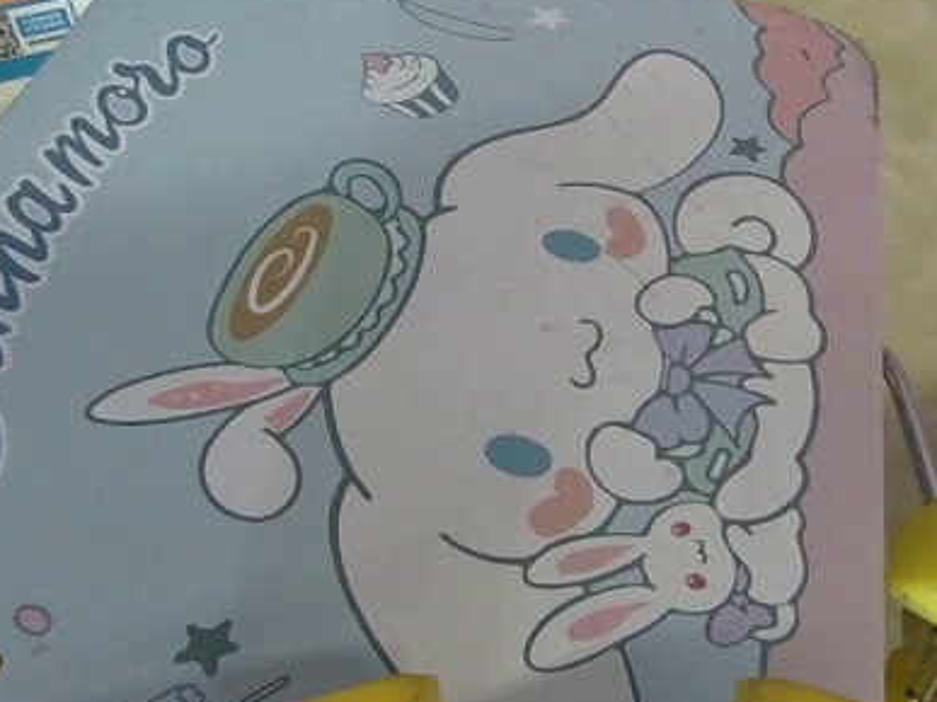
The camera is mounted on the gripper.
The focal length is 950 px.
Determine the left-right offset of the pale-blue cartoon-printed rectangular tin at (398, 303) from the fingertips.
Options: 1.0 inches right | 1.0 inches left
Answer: 1.0 inches left
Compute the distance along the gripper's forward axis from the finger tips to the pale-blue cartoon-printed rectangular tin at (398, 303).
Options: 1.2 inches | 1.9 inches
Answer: 1.9 inches
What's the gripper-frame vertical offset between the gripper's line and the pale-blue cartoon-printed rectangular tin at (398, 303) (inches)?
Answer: 0.7 inches up
